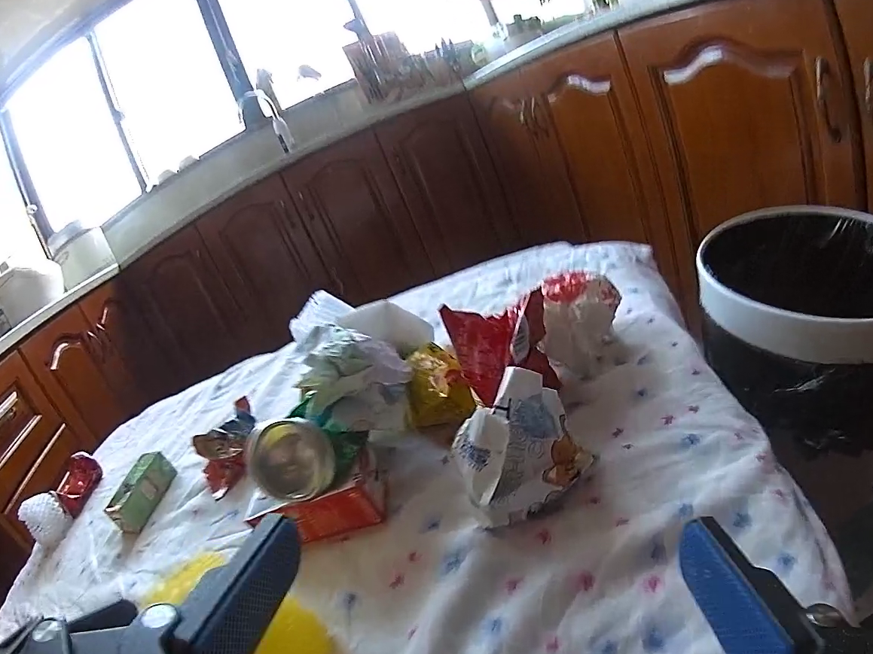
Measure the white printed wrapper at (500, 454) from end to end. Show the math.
Real size ≈ 5.4 cm
Endpoints: (463, 478), (564, 413)
Size in the image = √((564 − 463)² + (478 − 413)²) = 120 px
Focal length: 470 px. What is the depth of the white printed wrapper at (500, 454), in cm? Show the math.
Distance = focal length × real size / size in the image = 470 × 5.4 / 120 = 21.1 cm
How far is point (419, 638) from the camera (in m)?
0.174
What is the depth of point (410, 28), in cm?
161.1
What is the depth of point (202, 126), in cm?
165.8
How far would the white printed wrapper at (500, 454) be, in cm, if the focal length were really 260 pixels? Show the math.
Distance = focal length × real size / size in the image = 260 × 5.4 / 120 = 11.7 cm
